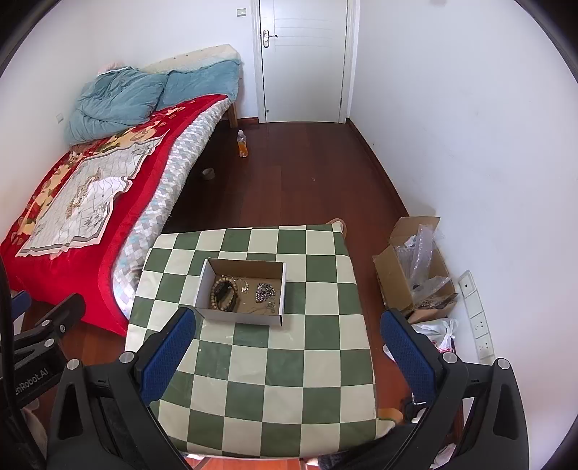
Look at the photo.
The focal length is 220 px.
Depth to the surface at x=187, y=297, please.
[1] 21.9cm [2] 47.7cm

[2]

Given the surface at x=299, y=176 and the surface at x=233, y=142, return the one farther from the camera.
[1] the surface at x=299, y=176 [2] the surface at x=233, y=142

[2]

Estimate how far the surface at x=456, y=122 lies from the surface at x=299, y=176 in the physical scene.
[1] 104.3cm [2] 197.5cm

[1]

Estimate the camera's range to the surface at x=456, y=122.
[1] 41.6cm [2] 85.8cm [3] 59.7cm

[3]

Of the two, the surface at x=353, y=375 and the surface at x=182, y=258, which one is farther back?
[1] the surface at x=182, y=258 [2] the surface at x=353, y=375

[1]

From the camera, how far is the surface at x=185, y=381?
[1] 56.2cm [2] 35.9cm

[2]

